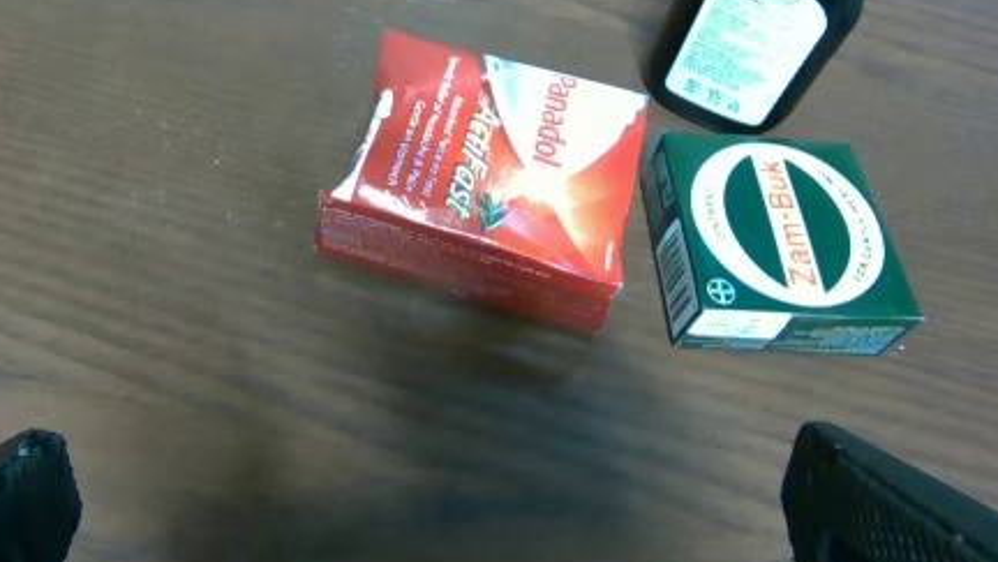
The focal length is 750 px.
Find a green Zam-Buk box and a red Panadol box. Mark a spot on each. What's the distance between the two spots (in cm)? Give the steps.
Green Zam-Buk box: at (779, 260), depth ≈ 21.0 cm
Red Panadol box: at (481, 200), depth ≈ 20.6 cm
Difference across the image ≈ 8.6 cm
Depth difference = 21.0 − 20.6 = 0.4 cm
Straight-line distance = √(difference across the image² + depth difference²) = √(8.6² + 0.4²) = 8.6 cm
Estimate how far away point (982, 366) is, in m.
0.223
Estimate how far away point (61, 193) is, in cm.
23.3
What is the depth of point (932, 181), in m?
0.262
